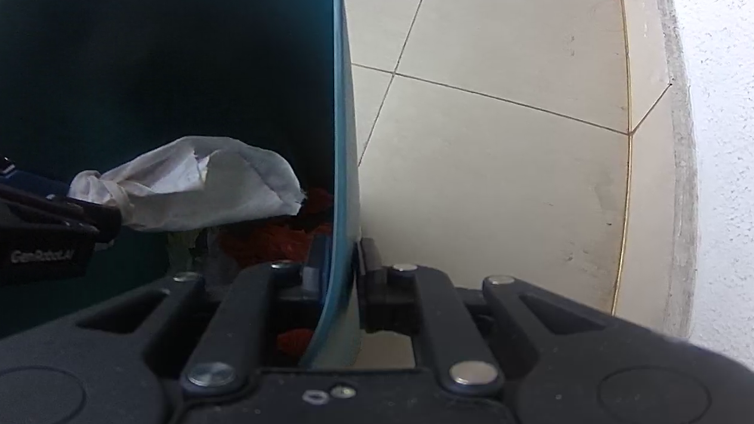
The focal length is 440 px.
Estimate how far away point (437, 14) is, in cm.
52.5
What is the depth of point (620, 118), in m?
0.440
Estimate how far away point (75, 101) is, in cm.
24.1
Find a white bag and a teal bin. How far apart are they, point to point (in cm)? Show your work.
White bag: at (193, 183), depth ≈ 20.8 cm
Teal bin: at (209, 24), depth ≈ 23.1 cm
Difference across the image ≈ 8.6 cm
Depth difference = 23.1 - 20.8 = 2.3 cm
Distance = √(difference across the image² + depth difference²) = √(8.6² + 2.3²) = 8.9 cm
